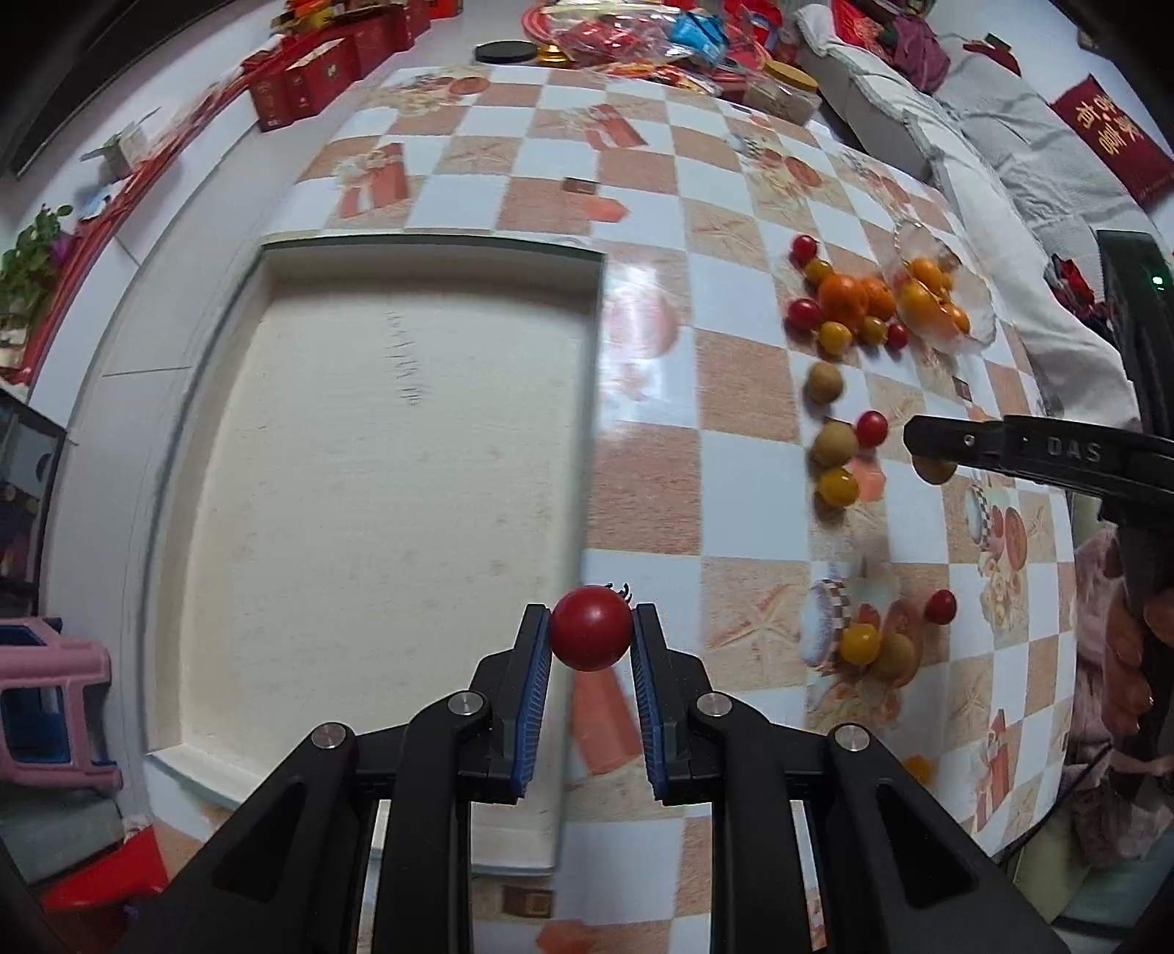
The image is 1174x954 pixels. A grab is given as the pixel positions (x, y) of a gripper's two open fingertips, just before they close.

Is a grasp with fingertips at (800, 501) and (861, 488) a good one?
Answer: Yes

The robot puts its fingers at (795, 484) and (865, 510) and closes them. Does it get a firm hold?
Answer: Yes

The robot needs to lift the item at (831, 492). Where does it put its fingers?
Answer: [[787, 457], [872, 523]]

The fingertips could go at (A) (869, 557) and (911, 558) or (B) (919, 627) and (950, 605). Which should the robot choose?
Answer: B

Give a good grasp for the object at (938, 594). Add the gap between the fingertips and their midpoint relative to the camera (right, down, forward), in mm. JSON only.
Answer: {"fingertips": [[924, 649], [943, 571]], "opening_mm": 54, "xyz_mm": [217, 68, 220]}

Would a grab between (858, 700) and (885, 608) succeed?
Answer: Yes

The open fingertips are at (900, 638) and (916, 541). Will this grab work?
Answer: No

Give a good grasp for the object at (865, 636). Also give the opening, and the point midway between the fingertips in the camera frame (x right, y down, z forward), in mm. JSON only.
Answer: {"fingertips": [[859, 697], [875, 611]], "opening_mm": 49, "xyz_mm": [152, 84, 205]}

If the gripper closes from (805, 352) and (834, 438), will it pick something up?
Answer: No

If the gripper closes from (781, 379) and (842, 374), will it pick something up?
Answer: Yes

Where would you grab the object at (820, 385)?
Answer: [[794, 357], [842, 418]]

